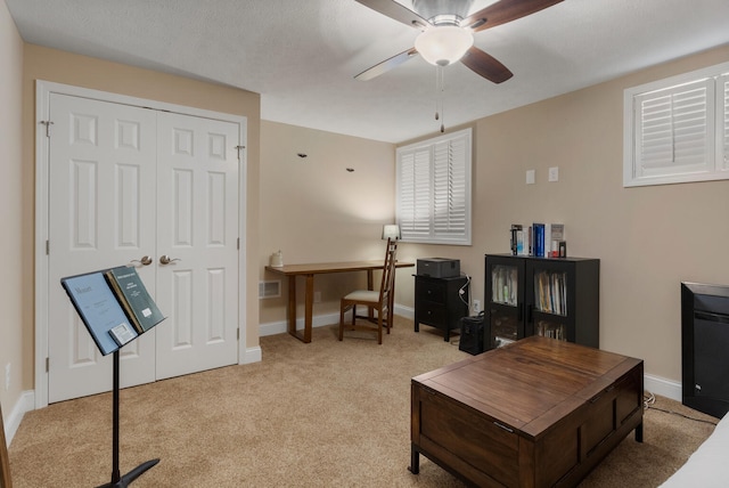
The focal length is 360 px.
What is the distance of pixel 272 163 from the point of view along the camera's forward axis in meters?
4.09

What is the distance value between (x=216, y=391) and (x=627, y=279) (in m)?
3.23

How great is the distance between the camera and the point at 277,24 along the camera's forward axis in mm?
2117

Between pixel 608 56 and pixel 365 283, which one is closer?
pixel 608 56

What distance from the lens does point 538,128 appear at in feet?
11.1

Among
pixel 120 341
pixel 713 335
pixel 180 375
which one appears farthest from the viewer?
pixel 180 375

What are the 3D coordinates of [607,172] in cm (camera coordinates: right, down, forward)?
(196, -57, 290)

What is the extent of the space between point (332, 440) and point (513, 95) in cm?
307

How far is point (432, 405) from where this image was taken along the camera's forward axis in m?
1.67

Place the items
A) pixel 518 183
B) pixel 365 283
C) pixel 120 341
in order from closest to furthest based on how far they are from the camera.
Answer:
1. pixel 120 341
2. pixel 518 183
3. pixel 365 283

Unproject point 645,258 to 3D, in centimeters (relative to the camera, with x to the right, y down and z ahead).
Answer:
(211, 11, 271)

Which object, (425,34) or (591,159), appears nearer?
(425,34)

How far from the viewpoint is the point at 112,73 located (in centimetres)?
259

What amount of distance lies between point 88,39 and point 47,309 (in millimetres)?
1785

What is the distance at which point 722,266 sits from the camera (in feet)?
7.73

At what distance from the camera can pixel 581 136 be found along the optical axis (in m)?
3.06

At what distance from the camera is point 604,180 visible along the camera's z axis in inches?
115

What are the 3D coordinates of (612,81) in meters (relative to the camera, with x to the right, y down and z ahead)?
(1.96, -1.29, 2.86)

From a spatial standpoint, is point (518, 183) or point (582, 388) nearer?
point (582, 388)

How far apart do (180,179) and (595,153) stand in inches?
133

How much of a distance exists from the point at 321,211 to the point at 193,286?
190 centimetres

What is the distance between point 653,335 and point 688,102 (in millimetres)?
1675

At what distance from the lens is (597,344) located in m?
2.98
